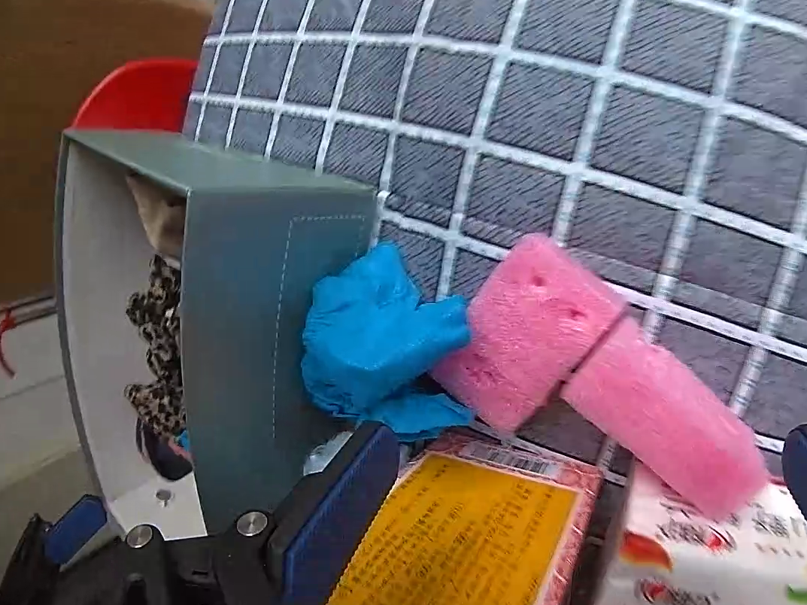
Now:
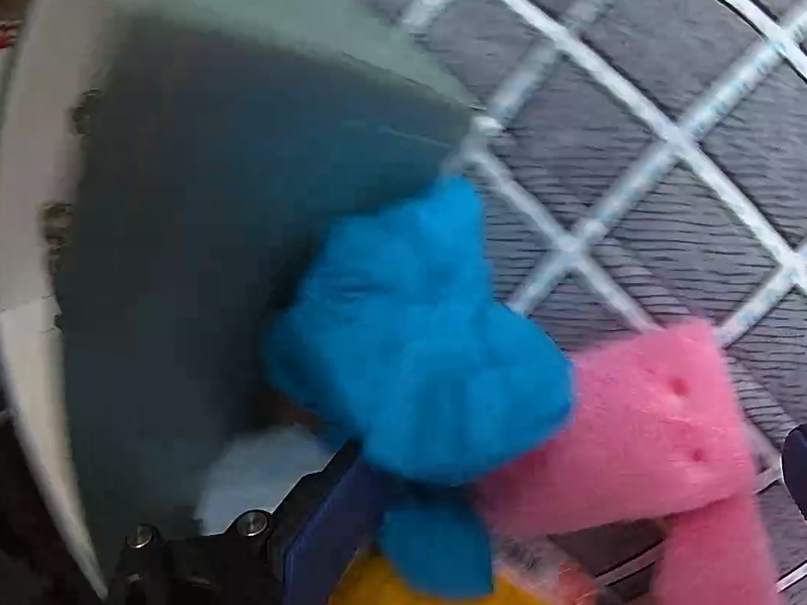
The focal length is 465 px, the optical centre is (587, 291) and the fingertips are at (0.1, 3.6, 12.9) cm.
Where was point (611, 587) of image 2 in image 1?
[608, 469]
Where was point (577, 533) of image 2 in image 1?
[539, 424]
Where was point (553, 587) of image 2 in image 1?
[556, 477]
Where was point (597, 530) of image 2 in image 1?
[551, 414]
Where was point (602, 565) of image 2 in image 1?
[591, 453]
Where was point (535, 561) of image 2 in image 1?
[539, 465]
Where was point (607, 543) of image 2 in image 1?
[583, 430]
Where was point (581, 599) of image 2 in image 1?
[584, 480]
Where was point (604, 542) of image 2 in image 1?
[581, 431]
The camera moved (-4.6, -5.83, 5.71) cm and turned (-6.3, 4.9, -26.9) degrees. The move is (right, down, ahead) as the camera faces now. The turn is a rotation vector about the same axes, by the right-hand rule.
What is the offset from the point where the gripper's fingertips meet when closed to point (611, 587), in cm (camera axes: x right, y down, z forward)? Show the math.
In image 1: (608, 469)
Lens distortion: too large to triangulate
Depth ≈ 14.2 cm
Right of the camera ≈ 0.9 cm
Down from the camera ≈ 10.6 cm
Offset = (right, down, depth) - fingertips = (0.9, 10.6, 14.2) - (0.1, 3.6, 12.9) = (0.8, 7.0, 1.3) cm
If I closed now, would that point be between the fingertips? no
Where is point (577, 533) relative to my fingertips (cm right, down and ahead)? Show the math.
In image 1: (539, 424)
Lens distortion: too large to triangulate
Depth ≈ 13.9 cm
Right of the camera ≈ -0.3 cm
Down from the camera ≈ 8.0 cm
Offset = (right, down, depth) - fingertips = (-0.3, 8.0, 13.9) - (0.1, 3.6, 12.9) = (-0.4, 4.4, 1.0) cm
If I closed now, would that point be between the fingertips? no
